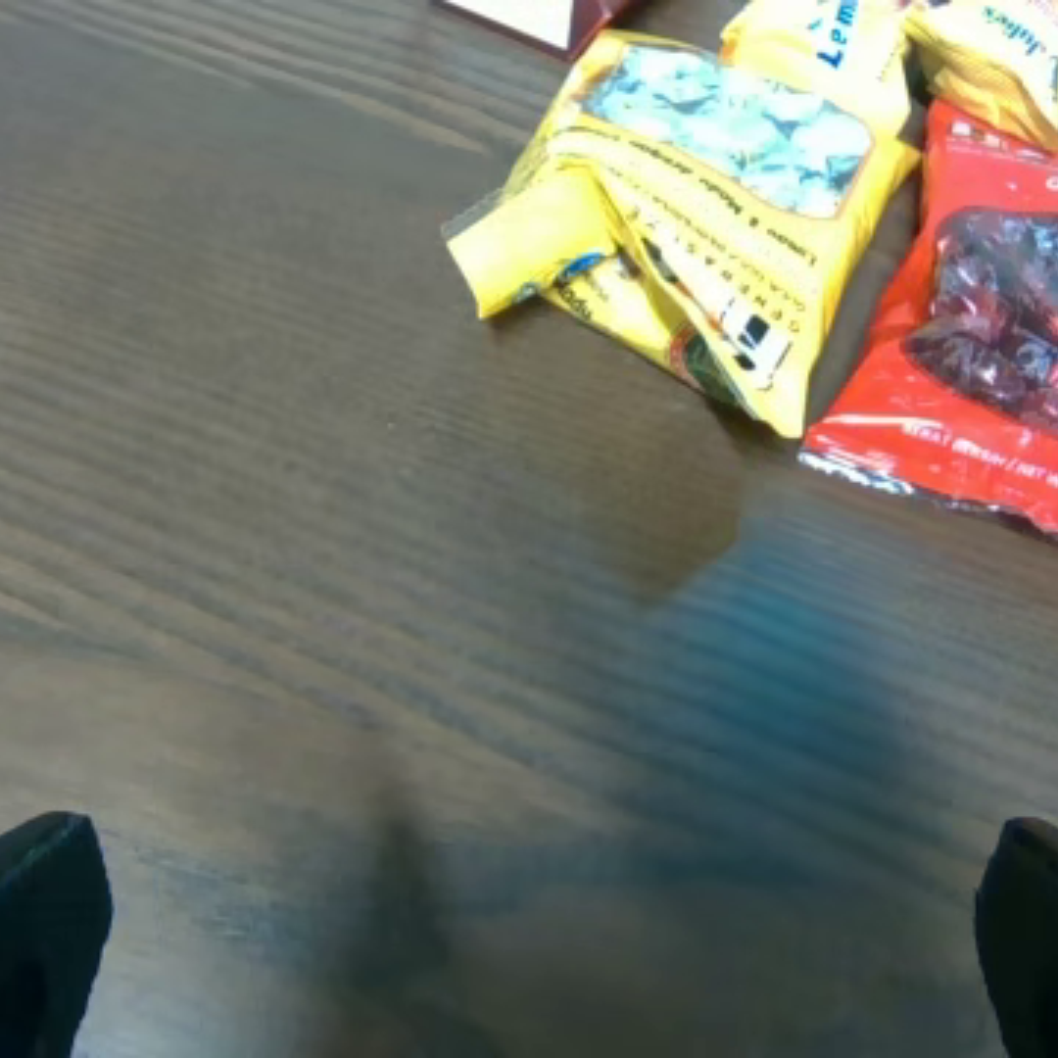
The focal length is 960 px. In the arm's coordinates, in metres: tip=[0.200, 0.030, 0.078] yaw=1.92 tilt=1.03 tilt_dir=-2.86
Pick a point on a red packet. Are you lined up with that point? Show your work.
Red packet: pixel (1047, 398)
Spot straight below the gripper: (471, 984)
Gap right in the picture ≈ 0.131 m
Gap up in the picture ≈ 0.127 m
Picture right, in the arm's axes = (cos(yaw), sin(yaw)) = (cos(1.92), sin(1.92)) = (-0.342, 0.940)
Picture up, in the arm's axes = (-sin(yaw), cos(yaw)) = (-0.940, -0.342)
Move = gap right × picture right + gap up × picture up = 0.131 × (-0.342, 0.940) + 0.127 × (-0.940, -0.342) = (-0.164, 0.080) m
Target = tip + move = (0.200, 0.030) + (-0.164, 0.080) = (0.036, 0.110) m
Length of the move = √((-0.164)² + 0.080²) = 0.182 m
Lined up (within 0.02 m)? 0.182 ≥ 0.02, so no
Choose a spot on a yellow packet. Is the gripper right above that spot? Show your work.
Yellow packet: pixel (683, 216)
Spot straight below the gripper: (471, 984)
Gap right in the picture ≈ 0.040 m
Gap up in the picture ≈ 0.159 m
Picture right, in the arm's axes = (cos(yaw), sin(yaw)) = (cos(1.92), sin(1.92)) = (-0.342, 0.940)
Picture up, in the arm's axes = (-sin(yaw), cos(yaw)) = (-0.940, -0.342)
Move = gap right × picture right + gap up × picture up = 0.040 × (-0.342, 0.940) + 0.159 × (-0.940, -0.342) = (-0.163, -0.017) m
Target = tip + move = (0.200, 0.030) + (-0.163, -0.017) = (0.037, 0.013) m
Length of the move = √((-0.163)² + (-0.017)²) = 0.164 m
Lined up (within 0.02 m)? 0.164 ≥ 0.02, so no
